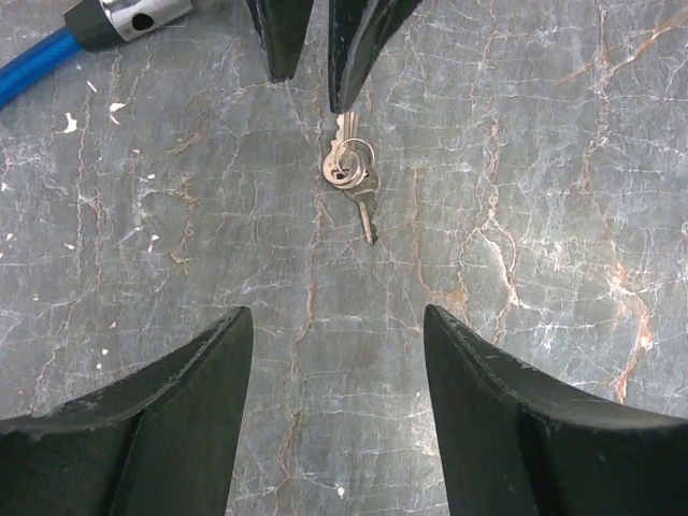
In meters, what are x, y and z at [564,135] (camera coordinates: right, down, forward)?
(0.111, -0.061, 0.232)

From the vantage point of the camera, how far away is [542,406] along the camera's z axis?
7.3 cm

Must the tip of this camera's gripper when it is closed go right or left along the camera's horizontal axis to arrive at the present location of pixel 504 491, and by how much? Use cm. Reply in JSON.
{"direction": "right", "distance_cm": 2.9}

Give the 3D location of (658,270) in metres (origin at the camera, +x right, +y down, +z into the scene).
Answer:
(0.153, 0.006, 0.224)

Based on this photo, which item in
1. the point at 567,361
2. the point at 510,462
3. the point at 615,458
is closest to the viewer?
the point at 615,458

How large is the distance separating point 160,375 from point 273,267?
0.14m

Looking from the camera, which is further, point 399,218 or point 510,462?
point 399,218

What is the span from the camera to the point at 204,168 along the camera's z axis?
9.23 inches

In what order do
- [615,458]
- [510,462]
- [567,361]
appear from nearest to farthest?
[615,458], [510,462], [567,361]

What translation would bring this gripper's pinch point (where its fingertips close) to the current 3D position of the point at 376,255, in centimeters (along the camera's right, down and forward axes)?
(1.8, -2.0, 7.9)

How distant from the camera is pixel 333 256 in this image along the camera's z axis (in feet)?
0.75

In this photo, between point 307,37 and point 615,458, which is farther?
point 307,37

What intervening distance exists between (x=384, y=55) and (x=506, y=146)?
78mm

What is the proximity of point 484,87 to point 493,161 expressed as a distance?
3.9 cm

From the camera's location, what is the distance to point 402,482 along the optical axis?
8.54 inches

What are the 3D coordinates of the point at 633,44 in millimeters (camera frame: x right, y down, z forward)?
(148, -109, 237)

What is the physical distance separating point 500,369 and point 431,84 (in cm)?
18.1

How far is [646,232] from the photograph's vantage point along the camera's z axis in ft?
0.74

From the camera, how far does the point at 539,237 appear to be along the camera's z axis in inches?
8.95

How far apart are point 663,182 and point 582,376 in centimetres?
10.5

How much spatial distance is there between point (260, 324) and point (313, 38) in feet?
0.49

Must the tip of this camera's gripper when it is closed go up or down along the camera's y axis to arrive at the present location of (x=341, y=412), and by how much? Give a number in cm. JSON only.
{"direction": "down", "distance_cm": 5.4}

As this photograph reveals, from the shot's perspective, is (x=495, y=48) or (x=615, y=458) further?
(x=495, y=48)

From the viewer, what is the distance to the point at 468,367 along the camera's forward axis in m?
0.10

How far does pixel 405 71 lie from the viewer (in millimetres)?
238

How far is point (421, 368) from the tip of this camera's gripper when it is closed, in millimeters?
90

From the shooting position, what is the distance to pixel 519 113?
0.768 feet
